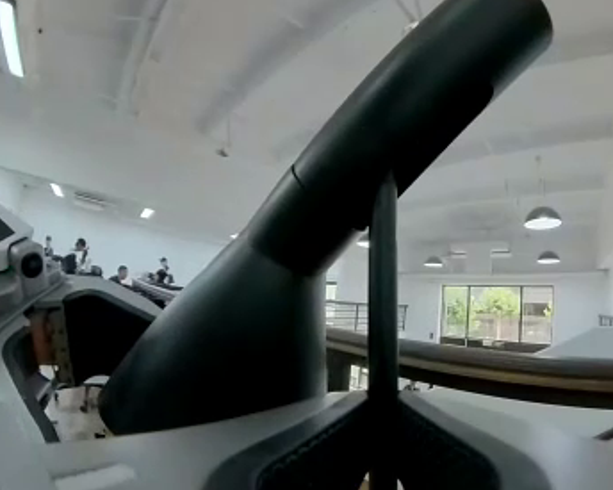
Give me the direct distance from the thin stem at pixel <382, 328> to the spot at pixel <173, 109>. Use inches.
211.2 in
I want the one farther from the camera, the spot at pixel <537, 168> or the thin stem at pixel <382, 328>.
The spot at pixel <537, 168>
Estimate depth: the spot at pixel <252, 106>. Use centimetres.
414.0 cm
